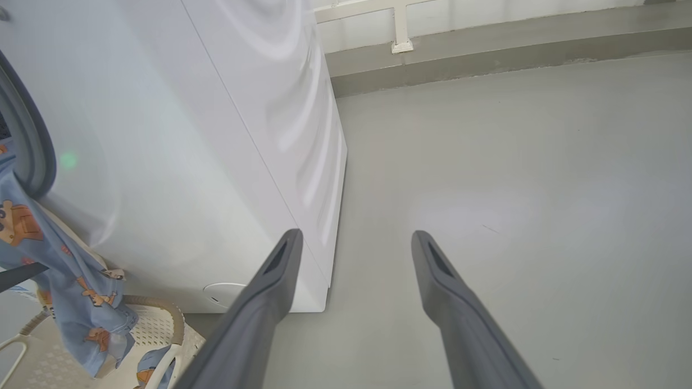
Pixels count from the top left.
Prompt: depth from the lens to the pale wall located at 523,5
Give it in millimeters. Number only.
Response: 678

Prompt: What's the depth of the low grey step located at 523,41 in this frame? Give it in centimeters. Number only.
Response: 61.6

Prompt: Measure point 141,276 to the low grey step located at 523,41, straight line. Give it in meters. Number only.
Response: 0.837

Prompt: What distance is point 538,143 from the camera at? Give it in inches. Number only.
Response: 18.8

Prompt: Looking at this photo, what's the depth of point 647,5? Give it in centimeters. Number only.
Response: 63.6

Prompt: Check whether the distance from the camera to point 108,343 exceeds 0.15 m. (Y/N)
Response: Y

